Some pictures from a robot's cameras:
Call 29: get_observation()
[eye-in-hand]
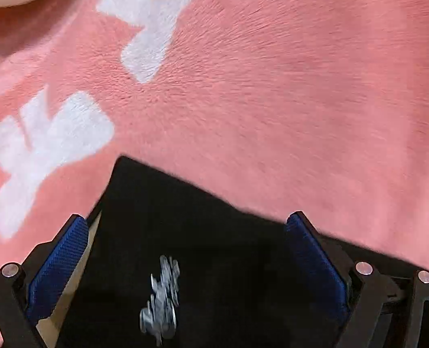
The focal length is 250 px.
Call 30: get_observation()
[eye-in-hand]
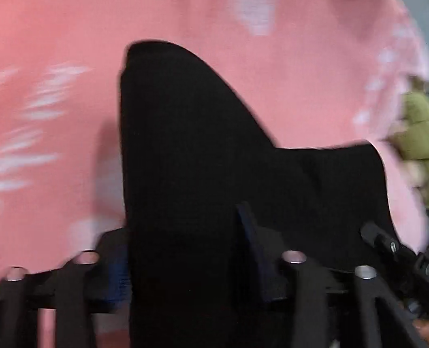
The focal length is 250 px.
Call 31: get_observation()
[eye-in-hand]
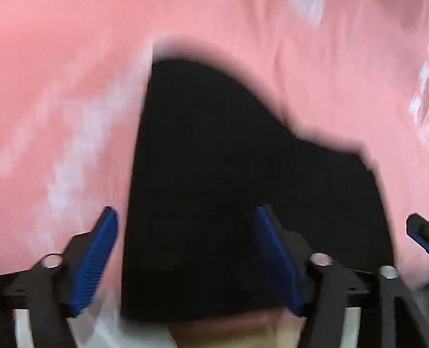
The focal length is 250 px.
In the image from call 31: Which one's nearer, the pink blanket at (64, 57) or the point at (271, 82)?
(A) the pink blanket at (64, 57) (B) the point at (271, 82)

A

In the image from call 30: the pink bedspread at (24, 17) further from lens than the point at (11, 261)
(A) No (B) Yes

B

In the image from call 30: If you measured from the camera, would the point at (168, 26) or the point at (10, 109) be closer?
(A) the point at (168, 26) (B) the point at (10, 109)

B

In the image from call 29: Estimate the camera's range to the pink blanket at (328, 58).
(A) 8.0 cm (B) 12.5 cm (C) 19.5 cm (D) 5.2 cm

B

